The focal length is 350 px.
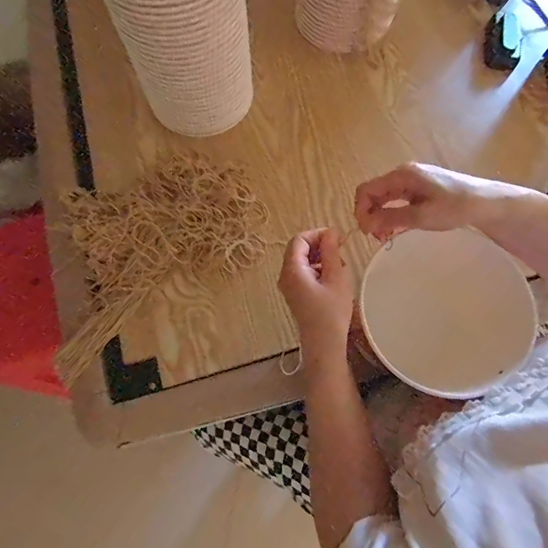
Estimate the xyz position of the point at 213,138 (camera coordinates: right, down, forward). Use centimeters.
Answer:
(-9.3, -20.7, 54.0)

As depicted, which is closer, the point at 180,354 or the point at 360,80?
the point at 180,354

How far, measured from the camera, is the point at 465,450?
0.26 metres

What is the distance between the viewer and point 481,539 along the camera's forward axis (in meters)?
0.21

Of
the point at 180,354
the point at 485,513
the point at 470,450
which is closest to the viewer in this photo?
the point at 485,513

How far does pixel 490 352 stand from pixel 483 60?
0.48 meters

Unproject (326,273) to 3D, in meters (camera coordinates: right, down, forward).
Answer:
(0.047, 0.000, 0.319)

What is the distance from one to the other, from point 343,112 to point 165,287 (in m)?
0.38

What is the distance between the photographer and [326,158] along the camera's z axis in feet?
1.75

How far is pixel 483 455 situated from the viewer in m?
0.25

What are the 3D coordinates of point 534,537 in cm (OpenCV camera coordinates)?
(14.2, 14.4, 19.2)

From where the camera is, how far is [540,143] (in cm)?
54.7

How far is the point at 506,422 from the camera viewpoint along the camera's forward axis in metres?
0.26

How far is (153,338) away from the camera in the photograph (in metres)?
0.46

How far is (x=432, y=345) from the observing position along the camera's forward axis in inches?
18.52

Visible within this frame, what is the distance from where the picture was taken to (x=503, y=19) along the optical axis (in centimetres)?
57.2

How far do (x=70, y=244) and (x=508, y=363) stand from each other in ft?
1.89

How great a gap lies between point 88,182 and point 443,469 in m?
0.56

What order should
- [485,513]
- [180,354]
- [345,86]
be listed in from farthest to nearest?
[345,86], [180,354], [485,513]

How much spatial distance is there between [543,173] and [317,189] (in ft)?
1.13

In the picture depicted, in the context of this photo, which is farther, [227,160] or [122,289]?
[227,160]

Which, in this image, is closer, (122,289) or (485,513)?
(485,513)

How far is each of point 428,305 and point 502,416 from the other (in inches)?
8.44
